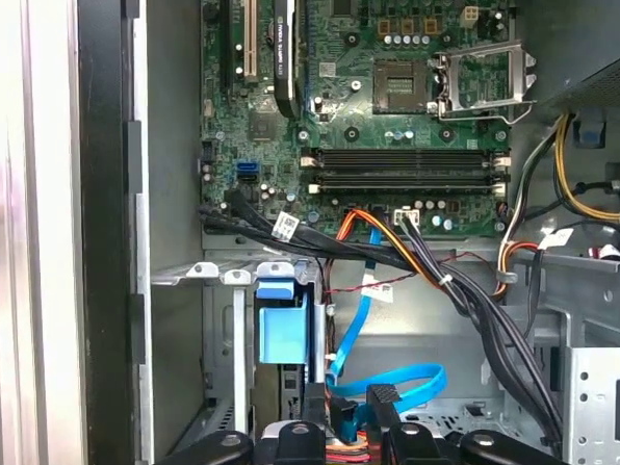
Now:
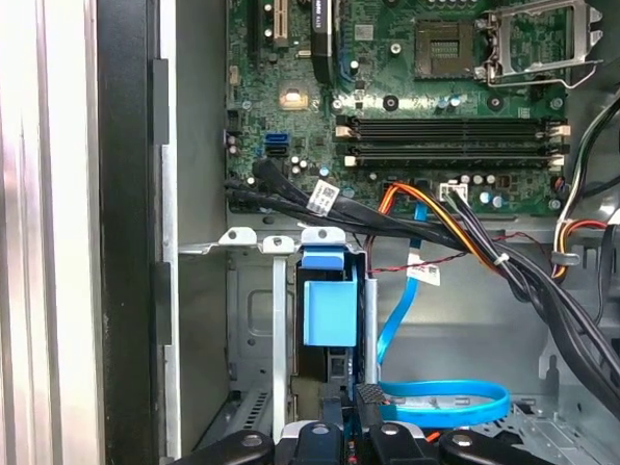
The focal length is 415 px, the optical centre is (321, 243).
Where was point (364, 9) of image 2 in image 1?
[327, 49]
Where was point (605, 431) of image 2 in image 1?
[536, 430]
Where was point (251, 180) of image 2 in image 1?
[223, 205]
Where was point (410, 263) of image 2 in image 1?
[364, 283]
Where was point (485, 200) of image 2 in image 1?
[437, 223]
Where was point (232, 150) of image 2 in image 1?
[206, 177]
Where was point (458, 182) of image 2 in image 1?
[411, 208]
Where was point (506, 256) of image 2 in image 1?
[449, 277]
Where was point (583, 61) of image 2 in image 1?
[520, 101]
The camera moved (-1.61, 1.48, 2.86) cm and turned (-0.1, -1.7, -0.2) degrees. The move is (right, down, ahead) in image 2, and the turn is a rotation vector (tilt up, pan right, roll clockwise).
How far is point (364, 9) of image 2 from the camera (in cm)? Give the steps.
In image 1: (327, 49)
Lens distortion: small
With the camera's turn undone = (327, 49) rotated by (0.1, 1.7, 0.2) degrees = (340, 48)
Shift in y = 48 − 9 = 39 px
Pixels from centre = 48 − 243 = -195 px
Depth = (focal length × move down − pixels from centre × move ahead) / shift = (415 × 1.48 − (-195) × 2.86) / 39 = (614.2 − (-557.7)) / 39 = 1171.9 / 39 = 30.0 cm
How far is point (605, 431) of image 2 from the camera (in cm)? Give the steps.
In image 1: (536, 430)
Lens distortion: small
With the camera's turn undone = (536, 430) rotated by (0.1, 1.7, 0.2) degrees = (551, 433)
Shift in x = 551 − 605 = -54 px
Pixels from centre = 551 − 321 = 230 px
Depth = (focal length × move right − pixels from centre × move ahead) / shift = (415 × (-1.61) − 230 × 2.86) / (-54) = (-668.15 − 657.8) / (-54) = -1325.95 / (-54) = 24.6 cm
